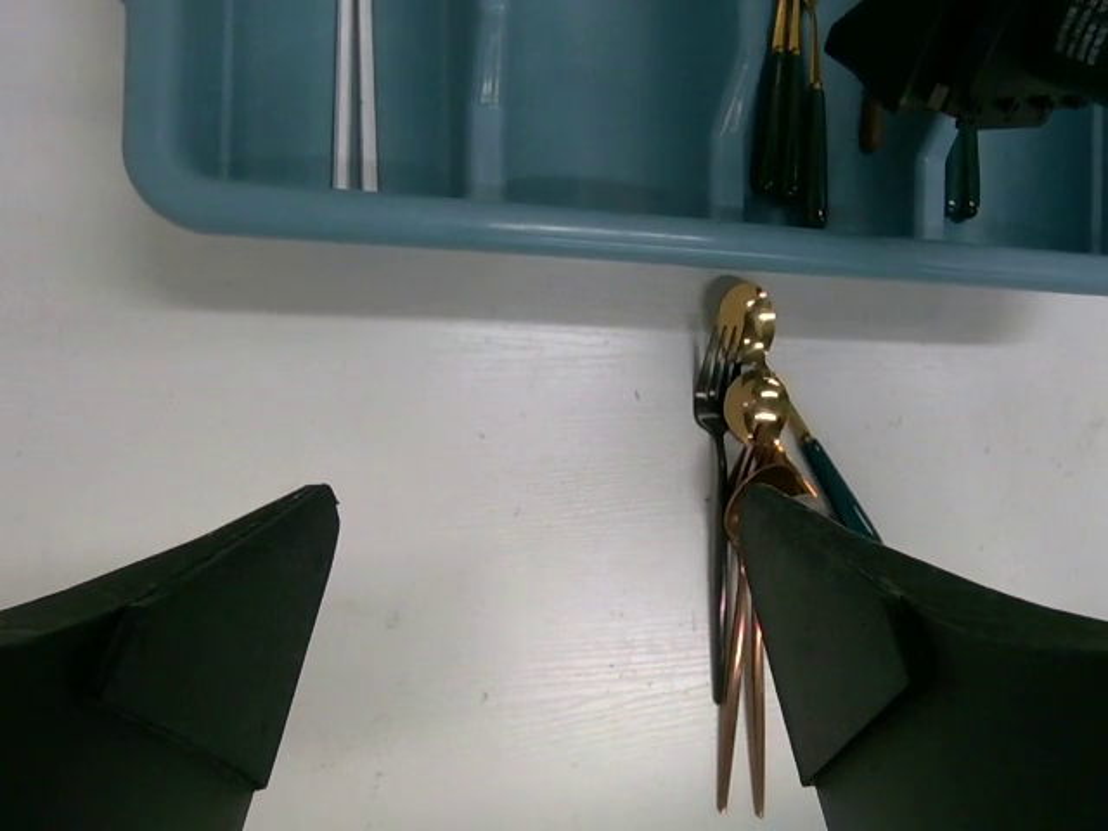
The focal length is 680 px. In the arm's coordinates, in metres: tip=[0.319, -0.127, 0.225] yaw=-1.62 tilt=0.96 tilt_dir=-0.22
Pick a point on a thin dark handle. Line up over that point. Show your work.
Thin dark handle: pixel (843, 501)
Spot straight below the gripper: (457, 475)
Error right in the image ≈ 0.223 m
Error up in the image ≈ -0.018 m
Image right, in the arm's axes = (cos(yaw), sin(yaw)) = (cos(-1.62), sin(-1.62)) = (-0.049, -0.999)
Image up, in the arm's axes = (-sin(yaw), cos(yaw)) = (0.999, -0.049)
Move = error right · image right + error up · image up = 0.223 · (-0.049, -0.999) + (-0.018) · (0.999, -0.049) = (-0.029, -0.222) m
New position = tip + move = (0.319, -0.127) + (-0.029, -0.222) = (0.290, -0.349) m
Length of the move = √((-0.029)² + (-0.222)²) = 0.224 m
Lined up to begin with (within 0.02 m)? 0.224 ≥ 0.02, so no
